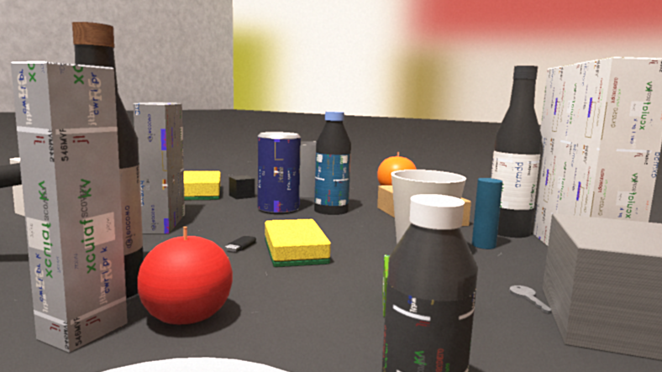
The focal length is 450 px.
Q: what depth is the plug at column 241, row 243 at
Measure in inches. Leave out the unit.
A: 20.7
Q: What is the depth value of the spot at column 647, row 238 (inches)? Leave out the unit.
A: 13.8
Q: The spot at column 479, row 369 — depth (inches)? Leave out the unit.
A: 12.1
